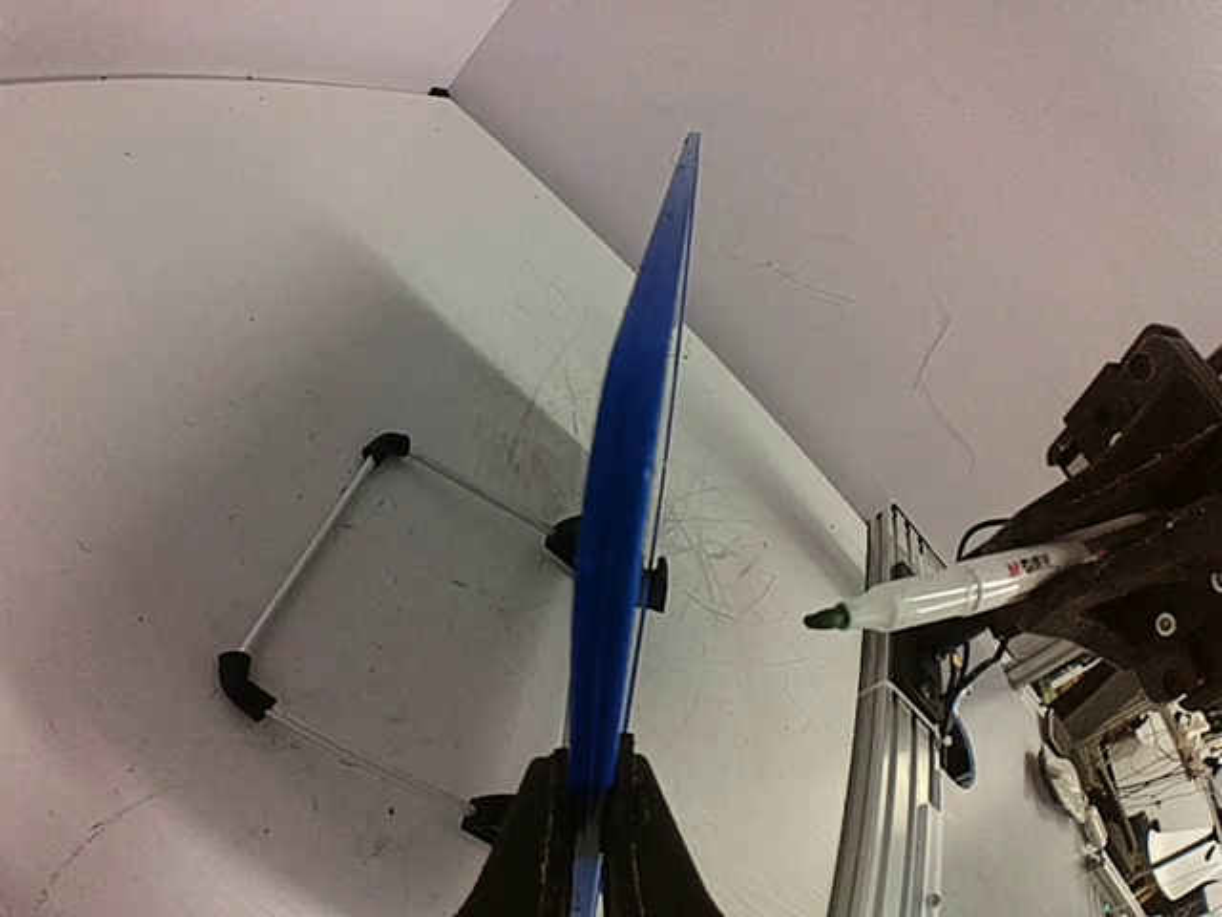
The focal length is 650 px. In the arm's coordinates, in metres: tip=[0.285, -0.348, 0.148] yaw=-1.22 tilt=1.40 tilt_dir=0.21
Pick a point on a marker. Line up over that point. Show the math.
Marker: at (982, 583)
Going straight down, the gripper lands at: (320, 886)
Offset right in the image ≈ 0.045 m
Offset up in the image ≈ 0.023 m
Image right, in the arm's axes = (cos(yaw), sin(yaw)) = (cos(-1.22), sin(-1.22)) = (0.344, -0.939)
Image up, in the arm's axes = (-sin(yaw), cos(yaw)) = (0.939, 0.344)
Move = offset right · image right + offset up · image up = 0.045 · (0.344, -0.939) + 0.023 · (0.939, 0.344) = (0.037, -0.034) m
New position = tip + move = (0.285, -0.348) + (0.037, -0.034) = (0.322, -0.382) m
Length of the move = √(0.037² + (-0.034)²) = 0.050 m
Already lined up (within 0.02 m)? 0.050 ≥ 0.02, so no
